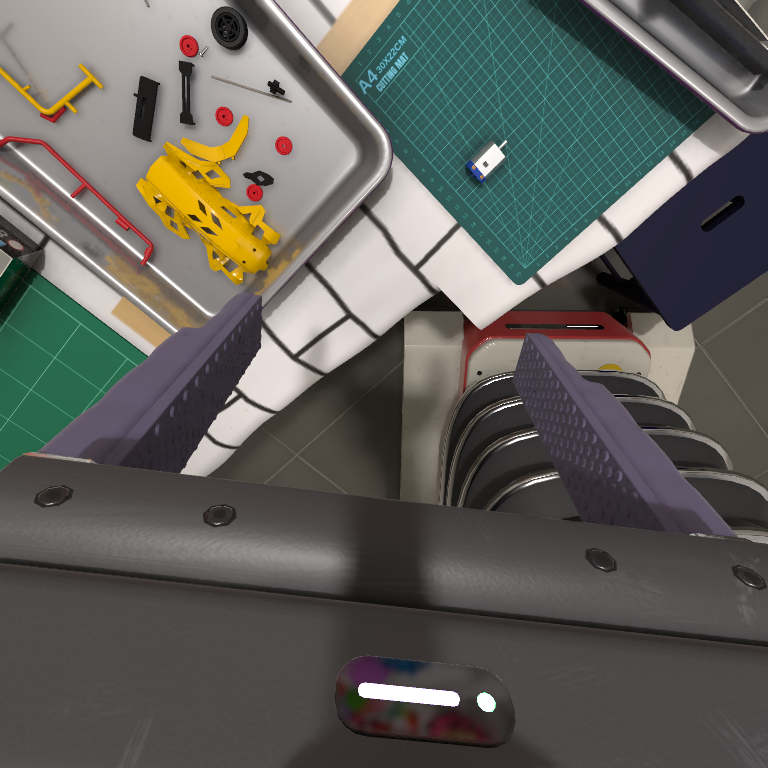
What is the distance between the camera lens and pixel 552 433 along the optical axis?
164mm

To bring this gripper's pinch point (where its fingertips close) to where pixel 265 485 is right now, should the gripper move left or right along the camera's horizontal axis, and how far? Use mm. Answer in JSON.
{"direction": "left", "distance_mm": 23}

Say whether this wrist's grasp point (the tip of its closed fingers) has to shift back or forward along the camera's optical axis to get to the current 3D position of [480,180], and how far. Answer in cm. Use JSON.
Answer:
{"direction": "forward", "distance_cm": 16.4}

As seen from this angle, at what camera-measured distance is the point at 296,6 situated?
33.7cm

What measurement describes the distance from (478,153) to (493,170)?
1.7 centimetres

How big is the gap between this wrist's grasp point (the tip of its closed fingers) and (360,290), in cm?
23.4

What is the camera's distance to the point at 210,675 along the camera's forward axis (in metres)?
0.05

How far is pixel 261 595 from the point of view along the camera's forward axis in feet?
0.20

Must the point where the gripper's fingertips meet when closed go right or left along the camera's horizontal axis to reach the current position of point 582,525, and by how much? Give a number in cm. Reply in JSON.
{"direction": "right", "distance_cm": 3.0}

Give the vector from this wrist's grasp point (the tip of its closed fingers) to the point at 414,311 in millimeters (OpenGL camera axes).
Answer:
(50, 109, -637)

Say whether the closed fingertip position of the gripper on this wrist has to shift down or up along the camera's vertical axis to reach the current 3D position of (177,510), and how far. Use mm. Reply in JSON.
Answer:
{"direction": "down", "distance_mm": 38}

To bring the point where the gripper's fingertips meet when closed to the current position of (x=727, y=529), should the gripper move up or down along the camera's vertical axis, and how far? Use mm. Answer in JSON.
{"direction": "down", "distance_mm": 50}

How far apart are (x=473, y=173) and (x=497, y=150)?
23 mm

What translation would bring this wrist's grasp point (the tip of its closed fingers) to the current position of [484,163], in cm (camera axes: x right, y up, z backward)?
(7.3, 15.0, -15.8)

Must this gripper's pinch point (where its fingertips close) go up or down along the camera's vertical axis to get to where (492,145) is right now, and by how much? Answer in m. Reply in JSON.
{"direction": "up", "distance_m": 0.161}

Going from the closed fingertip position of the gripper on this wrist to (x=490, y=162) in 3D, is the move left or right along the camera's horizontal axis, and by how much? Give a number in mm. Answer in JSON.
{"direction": "right", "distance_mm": 78}

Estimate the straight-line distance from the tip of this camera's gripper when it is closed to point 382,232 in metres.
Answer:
0.23

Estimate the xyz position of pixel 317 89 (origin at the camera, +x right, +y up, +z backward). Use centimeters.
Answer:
(-4.8, 21.5, -34.9)

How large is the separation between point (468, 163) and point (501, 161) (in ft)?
0.08

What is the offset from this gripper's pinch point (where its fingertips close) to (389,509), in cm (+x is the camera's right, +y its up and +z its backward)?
(-0.3, -3.9, 13.0)
